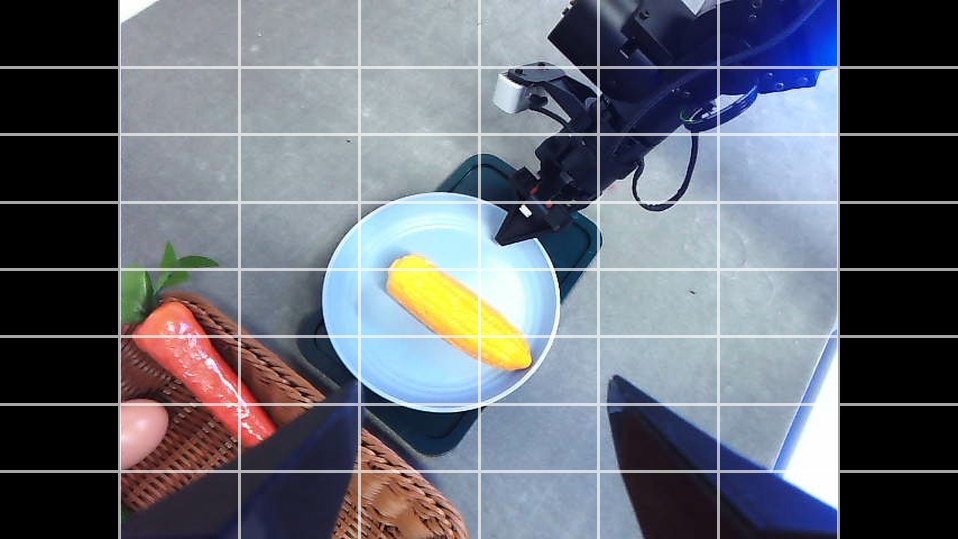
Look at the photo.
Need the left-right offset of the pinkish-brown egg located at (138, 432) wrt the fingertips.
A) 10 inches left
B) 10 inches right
A
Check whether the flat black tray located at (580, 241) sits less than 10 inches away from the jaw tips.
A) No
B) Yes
A
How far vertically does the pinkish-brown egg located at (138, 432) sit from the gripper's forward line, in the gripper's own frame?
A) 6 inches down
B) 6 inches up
A
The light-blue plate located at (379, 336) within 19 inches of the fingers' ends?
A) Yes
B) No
A
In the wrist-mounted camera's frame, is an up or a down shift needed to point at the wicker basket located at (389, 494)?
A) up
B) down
B
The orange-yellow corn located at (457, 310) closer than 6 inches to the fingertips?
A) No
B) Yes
A
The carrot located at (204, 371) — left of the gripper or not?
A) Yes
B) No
A
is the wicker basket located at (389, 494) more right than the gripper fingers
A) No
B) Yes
A
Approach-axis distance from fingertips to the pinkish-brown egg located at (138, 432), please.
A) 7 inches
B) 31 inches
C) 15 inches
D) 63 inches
A
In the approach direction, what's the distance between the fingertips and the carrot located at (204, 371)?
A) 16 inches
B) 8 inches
B
